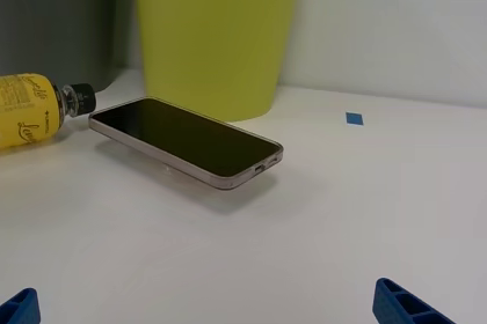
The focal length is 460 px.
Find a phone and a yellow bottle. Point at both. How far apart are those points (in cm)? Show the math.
Phone: at (187, 139), depth ≈ 37.0 cm
Yellow bottle: at (0, 116), depth ≈ 38.2 cm
Difference in the image plane ≈ 15.9 cm
Depth difference = 38.2 - 37.0 = 1.2 cm
Total distance = √(difference in the image plane² + depth difference²) = √(15.9² + 1.2²) = 15.9 cm
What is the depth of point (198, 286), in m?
0.275
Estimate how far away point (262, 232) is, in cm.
32.9
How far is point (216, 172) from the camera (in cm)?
32.2
